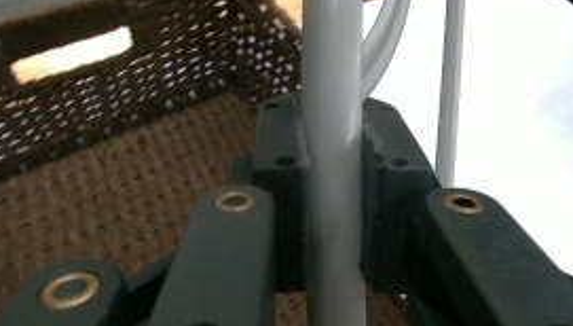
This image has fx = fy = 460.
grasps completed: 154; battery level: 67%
Work out how far the wicker basket at 62,136 is from the point at 423,43.
Estimated: 39.4cm.
distance from camera to the point at 470,314?
Depth: 6.3cm.
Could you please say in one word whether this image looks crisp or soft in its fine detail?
Soft
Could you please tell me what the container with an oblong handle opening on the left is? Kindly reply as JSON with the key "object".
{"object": "wicker basket"}
Which of the point at 197,265 or the point at 7,106 is the shorter distance from the camera?
The point at 197,265 is nearer the lens.
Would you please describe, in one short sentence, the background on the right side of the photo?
The background on the right is a bright, mostly white area.
Checking: how far is the wicker basket at 62,136 from my camera right now?
Roughly 36.5cm.
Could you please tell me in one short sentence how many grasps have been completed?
A total of 154 grasps have been completed.
